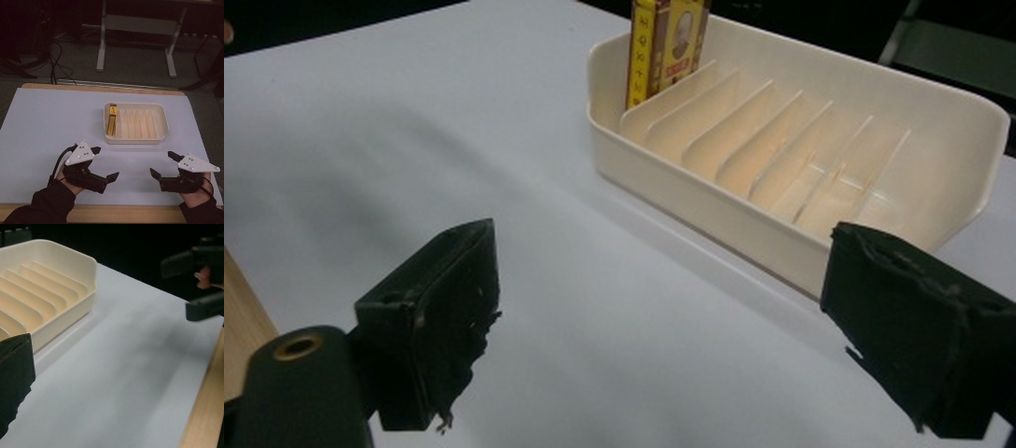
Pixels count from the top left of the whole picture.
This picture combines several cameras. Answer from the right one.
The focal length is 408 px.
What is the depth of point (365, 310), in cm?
6.1
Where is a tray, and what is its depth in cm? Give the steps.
Pixel: (710, 213)
Edge pixels: (588, 105), (971, 220)
Size in the image = sqrt((971 - 588)^2 + (220 - 105)^2) = 400 px
Physical size ≈ 23.0 cm
Distance = focal length * physical size / size in the image = 408 * 23.0 / 400 = 23.5 cm
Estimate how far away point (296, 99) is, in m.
0.38
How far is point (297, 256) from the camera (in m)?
0.26
